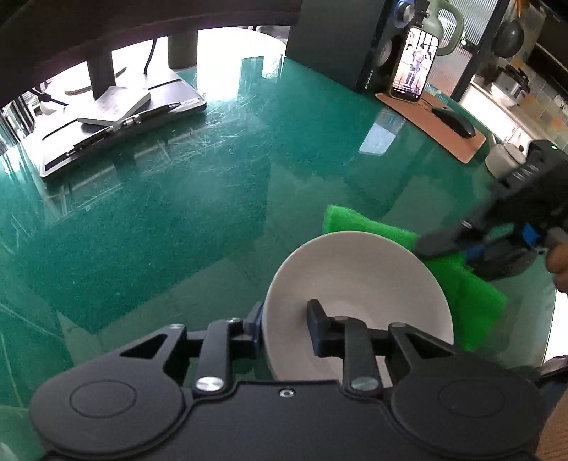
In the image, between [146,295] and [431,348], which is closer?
[431,348]

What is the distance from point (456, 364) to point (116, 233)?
0.751ft

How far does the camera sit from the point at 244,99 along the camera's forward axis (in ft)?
1.043

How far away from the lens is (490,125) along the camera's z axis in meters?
1.146

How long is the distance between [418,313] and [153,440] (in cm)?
13.9

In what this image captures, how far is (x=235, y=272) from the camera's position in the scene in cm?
18.7

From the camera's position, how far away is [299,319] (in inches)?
5.34

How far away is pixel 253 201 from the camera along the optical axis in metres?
0.224

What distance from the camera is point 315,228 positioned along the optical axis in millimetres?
221

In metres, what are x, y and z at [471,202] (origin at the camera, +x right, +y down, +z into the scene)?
(0.258, -0.061, 0.304)

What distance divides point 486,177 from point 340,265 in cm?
41.6

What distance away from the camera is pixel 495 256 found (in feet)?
0.514

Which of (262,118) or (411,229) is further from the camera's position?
(262,118)

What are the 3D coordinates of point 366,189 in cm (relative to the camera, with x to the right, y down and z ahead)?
(8.1, -5.9, 26.2)

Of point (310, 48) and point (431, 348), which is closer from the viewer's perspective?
point (431, 348)

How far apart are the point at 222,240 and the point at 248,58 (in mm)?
426

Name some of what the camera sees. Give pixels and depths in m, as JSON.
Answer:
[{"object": "white bowl", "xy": [359, 305], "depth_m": 0.147}, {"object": "phone", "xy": [414, 60], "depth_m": 0.363}, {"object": "mouse", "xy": [453, 121], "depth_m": 0.414}]

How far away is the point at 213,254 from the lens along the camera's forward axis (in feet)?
0.625
